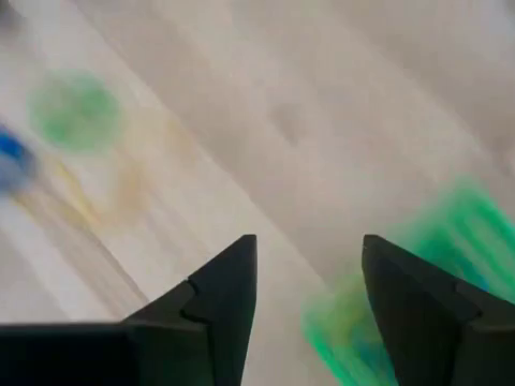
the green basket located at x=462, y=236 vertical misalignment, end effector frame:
Down by 2 inches
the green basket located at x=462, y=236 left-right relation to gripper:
Right
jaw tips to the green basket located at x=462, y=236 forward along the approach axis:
4 inches
